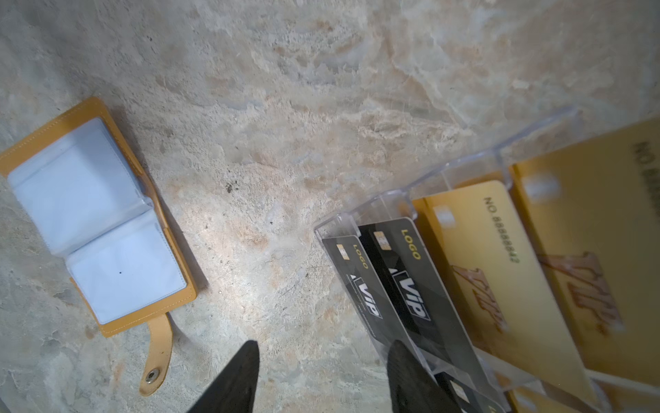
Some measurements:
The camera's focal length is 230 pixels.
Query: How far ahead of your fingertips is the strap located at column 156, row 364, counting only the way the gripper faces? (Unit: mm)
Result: Still 61 millimeters.
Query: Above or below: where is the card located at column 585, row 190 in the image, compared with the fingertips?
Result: The card located at column 585, row 190 appears above the fingertips in the image.
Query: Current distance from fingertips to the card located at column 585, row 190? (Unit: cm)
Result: Something like 10.2 centimeters.
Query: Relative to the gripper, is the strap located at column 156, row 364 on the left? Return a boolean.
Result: true
